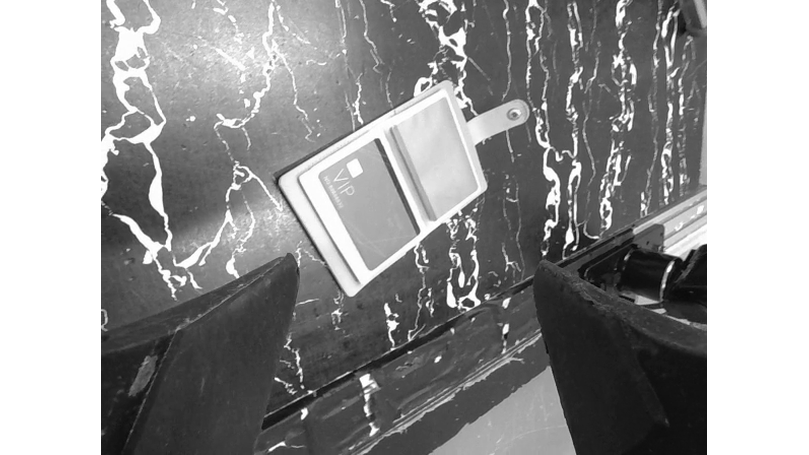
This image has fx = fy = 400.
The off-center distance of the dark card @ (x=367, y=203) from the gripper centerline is 36 millimetres to the left.
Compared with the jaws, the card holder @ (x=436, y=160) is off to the right.
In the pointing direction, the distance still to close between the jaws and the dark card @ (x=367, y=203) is 110 millimetres.
